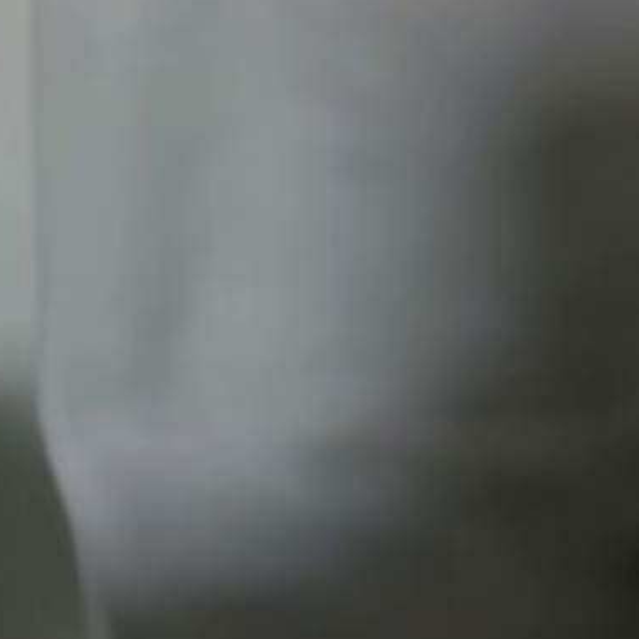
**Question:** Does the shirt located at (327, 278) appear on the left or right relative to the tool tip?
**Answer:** right

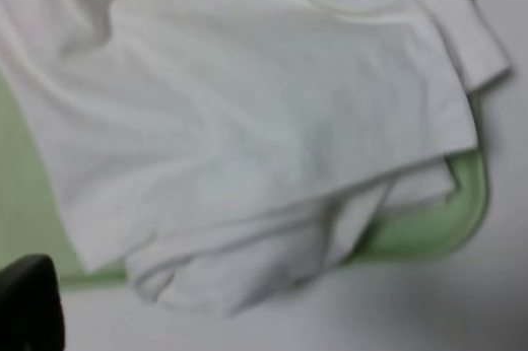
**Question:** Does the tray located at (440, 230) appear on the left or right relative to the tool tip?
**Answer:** right

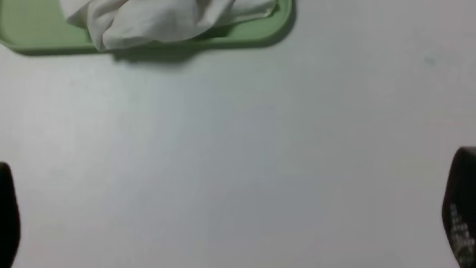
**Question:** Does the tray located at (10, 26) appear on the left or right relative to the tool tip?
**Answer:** left

